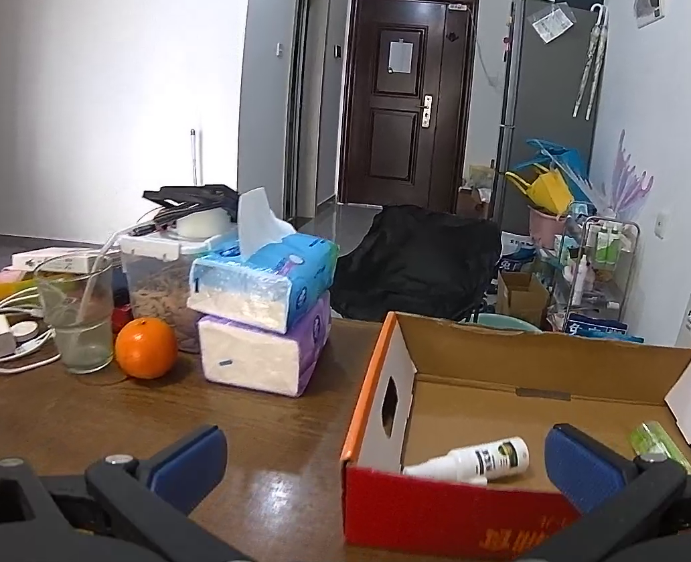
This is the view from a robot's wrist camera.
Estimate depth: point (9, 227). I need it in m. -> 3.186
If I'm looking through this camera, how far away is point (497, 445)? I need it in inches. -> 13.7
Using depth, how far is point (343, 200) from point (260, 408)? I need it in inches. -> 177.8
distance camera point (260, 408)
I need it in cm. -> 43.7
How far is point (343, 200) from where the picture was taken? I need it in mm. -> 4863
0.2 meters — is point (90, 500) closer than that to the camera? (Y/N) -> Y
